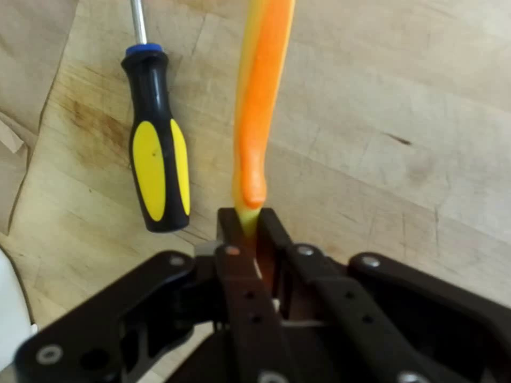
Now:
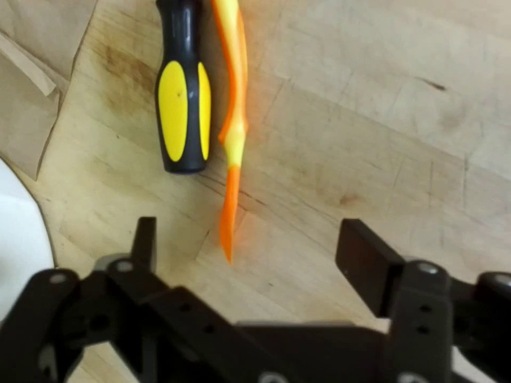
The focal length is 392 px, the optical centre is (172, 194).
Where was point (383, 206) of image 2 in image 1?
hidden
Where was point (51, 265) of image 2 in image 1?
[28, 323]
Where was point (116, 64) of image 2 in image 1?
[85, 118]
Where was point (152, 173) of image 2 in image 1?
[128, 226]
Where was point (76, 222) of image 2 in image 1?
[51, 277]
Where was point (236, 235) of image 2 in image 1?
hidden
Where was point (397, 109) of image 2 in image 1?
[366, 163]
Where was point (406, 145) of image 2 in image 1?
[377, 197]
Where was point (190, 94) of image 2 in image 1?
[166, 153]
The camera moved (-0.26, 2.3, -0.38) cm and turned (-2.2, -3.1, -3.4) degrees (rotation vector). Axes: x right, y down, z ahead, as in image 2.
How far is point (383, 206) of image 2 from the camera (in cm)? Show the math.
In image 1: hidden, so can't triangulate
Depth ≈ 18.7 cm
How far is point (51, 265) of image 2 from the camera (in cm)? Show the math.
In image 1: (28, 323)
Lens distortion: small
Without the rotation = (28, 323) rotated by (2.2, 3.1, 3.4) degrees = (46, 296)
Shift in y = 296 - 265 = 31 px
Pixels from centre = 296 - 194 = 102 px
Depth = (focal length * move down - pixels from centre * move ahead) / shift = (392 * 2.3 - 102 * (-0.38)) / 31 = (901.6 - (-38.76)) / 31 = 940.36 / 31 = 30.3 cm
